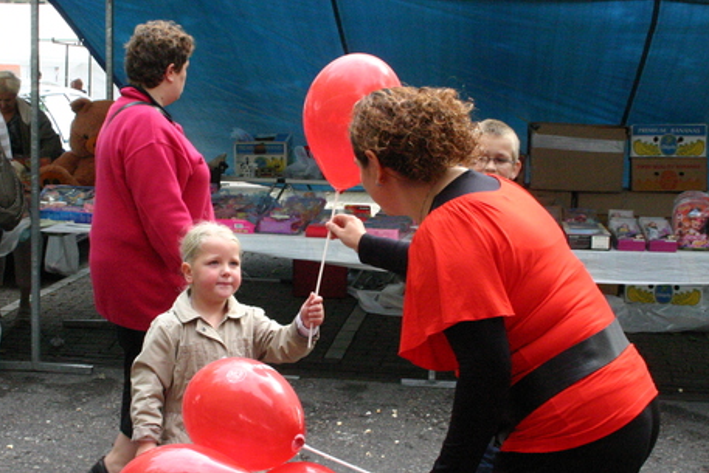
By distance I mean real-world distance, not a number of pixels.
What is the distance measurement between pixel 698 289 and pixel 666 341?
1.98 feet

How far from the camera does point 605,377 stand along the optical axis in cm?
184

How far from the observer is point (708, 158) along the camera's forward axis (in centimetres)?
671

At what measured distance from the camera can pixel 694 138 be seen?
623 centimetres

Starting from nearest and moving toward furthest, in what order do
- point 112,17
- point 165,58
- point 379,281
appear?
point 165,58, point 112,17, point 379,281

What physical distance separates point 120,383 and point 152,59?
2567 mm

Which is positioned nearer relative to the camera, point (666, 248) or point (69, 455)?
point (69, 455)

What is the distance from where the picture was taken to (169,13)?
21.9 feet

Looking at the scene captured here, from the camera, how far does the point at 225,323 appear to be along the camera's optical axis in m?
2.72

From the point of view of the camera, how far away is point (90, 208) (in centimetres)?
563

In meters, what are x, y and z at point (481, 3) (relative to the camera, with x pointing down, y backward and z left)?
(-1.57, -6.10, -0.86)

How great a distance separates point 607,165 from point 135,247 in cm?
381

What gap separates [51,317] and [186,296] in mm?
4144

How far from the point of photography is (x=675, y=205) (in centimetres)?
547

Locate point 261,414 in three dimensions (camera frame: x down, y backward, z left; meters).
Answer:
(0.40, -2.04, 0.21)

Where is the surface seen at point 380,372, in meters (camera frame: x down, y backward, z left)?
(0.82, -5.46, -0.16)

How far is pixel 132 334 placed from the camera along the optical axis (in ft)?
10.6

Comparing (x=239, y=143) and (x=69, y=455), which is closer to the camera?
(x=69, y=455)

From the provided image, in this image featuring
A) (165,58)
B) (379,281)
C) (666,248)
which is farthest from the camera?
(379,281)

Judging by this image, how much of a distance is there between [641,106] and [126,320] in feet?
15.4

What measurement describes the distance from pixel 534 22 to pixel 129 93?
3708mm

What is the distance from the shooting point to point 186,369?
264cm

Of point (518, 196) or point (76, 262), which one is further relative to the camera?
point (76, 262)
